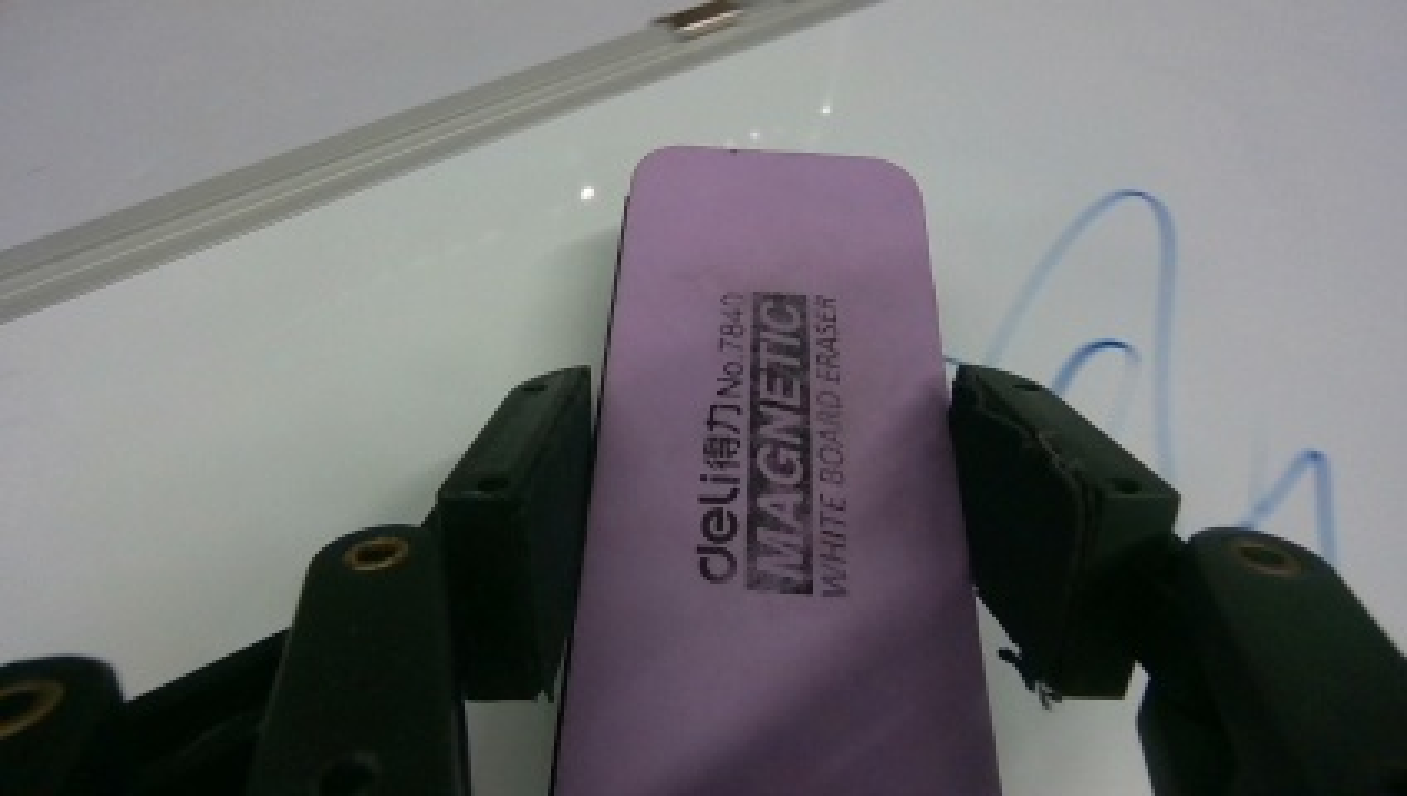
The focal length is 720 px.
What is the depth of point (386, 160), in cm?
16.1
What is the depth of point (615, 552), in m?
0.083
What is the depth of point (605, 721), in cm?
7.5
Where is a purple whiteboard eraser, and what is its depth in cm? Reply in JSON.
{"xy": [774, 674], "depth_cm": 7.8}
